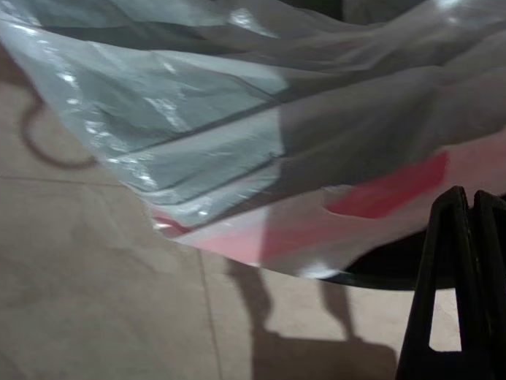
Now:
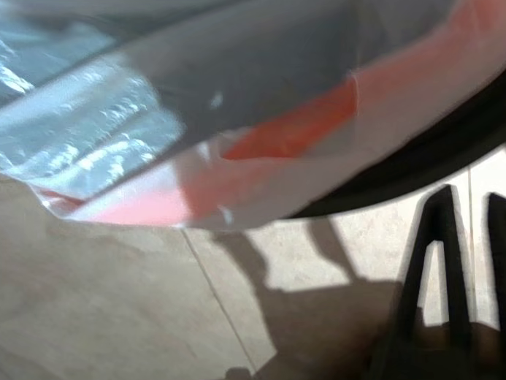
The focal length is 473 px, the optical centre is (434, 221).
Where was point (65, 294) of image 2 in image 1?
[66, 296]
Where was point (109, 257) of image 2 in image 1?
[121, 269]
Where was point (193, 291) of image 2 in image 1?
[191, 318]
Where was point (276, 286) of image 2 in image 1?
[273, 329]
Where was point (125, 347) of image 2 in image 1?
[105, 360]
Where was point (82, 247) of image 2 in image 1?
[99, 254]
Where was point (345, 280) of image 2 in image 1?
[341, 336]
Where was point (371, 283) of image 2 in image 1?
[365, 344]
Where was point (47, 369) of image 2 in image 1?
[18, 367]
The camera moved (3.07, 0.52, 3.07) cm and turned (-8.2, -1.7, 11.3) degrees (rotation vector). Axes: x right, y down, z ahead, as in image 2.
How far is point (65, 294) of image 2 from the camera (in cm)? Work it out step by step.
Same point in image 1: (66, 296)
Lens distortion: small
Corrected for the turn = (66, 296) rotated by (8.2, 1.7, -11.3) degrees = (110, 293)
Disparity in x = 110 - 65 = 45 px
Pixels from centre = 110 - 434 = -324 px
Depth = (focal length · move right - pixels from centre · move ahead) / disparity = (473 · 3.07 - (-324) · 3.07) / 45 = (1452.11 - (-994.68)) / 45 = 2446.79 / 45 = 54.4 cm
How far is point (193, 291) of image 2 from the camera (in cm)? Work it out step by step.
Same point in image 1: (191, 318)
Lens distortion: small
Corrected for the turn = (191, 318) rotated by (8.2, 1.7, -11.3) degrees = (230, 291)
Disparity in x = 230 - 193 = 37 px
Pixels from centre = 230 - 434 = -204 px
Depth = (focal length · move right - pixels from centre · move ahead) / disparity = (473 · 3.07 - (-204) · 3.07) / 37 = (1452.11 - (-626.28)) / 37 = 2078.39 / 37 = 56.2 cm
